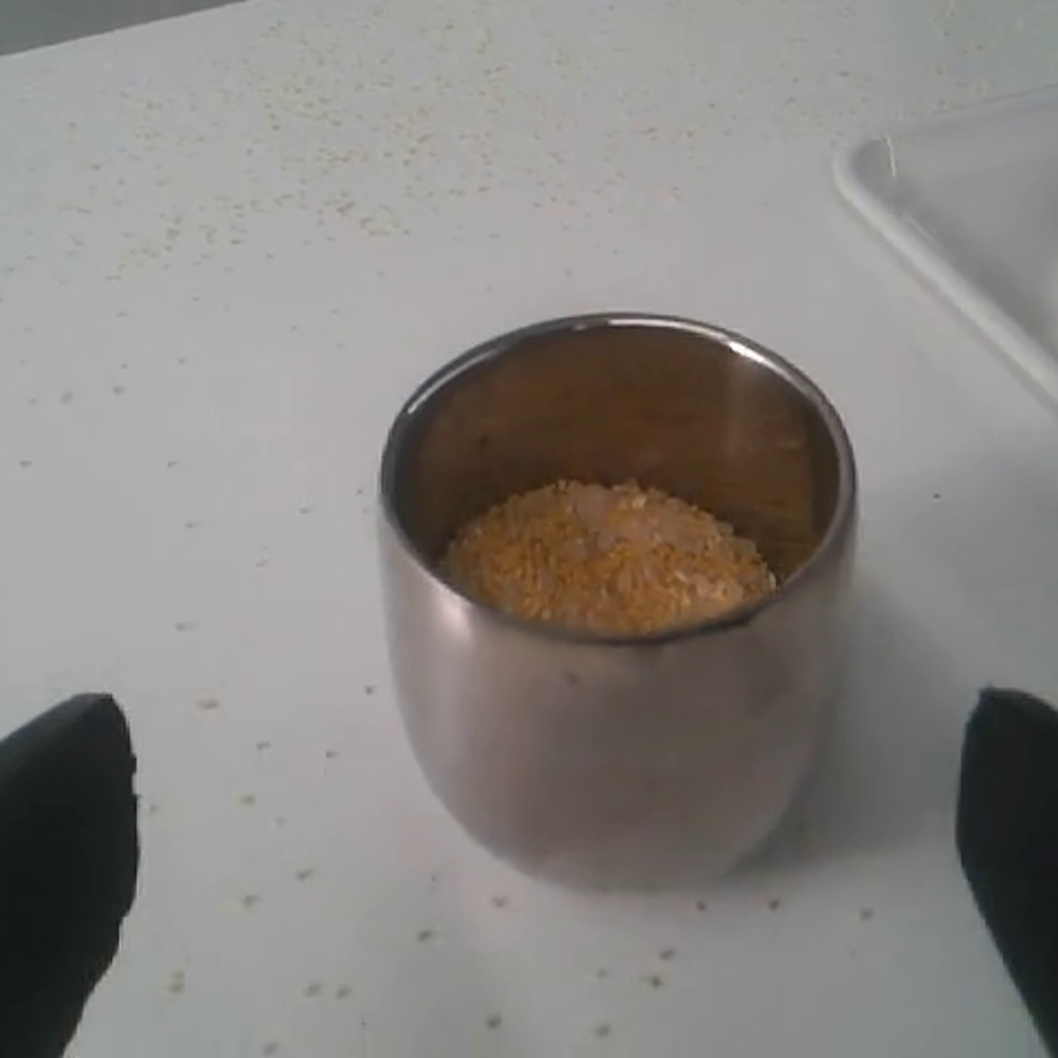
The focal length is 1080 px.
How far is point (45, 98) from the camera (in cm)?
42.5
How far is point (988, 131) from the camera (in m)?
0.359
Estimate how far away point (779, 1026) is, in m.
0.175
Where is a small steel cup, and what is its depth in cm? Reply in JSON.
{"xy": [609, 761], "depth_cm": 15.2}
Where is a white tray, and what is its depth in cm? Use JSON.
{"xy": [986, 197], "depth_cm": 33.0}
